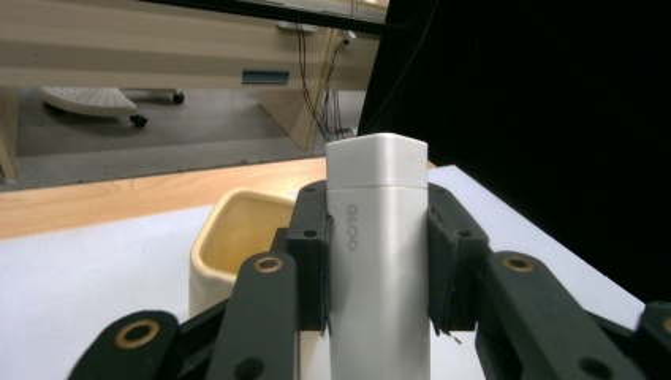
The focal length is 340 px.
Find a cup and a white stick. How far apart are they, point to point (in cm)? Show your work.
Cup: pixel (238, 238), depth ≈ 24.4 cm
White stick: pixel (379, 238), depth ≈ 8.3 cm
Offset in the image plane ≈ 8.3 cm
Depth offset = 24.4 - 8.3 = 16.1 cm
Straight-line distance = sqrt(offset in the image plane^2 + depth offset^2) = sqrt(8.3^2 + 16.1^2) = 18.1 cm
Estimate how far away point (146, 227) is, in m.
0.33
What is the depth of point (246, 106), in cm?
206.8
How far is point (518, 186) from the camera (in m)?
1.26
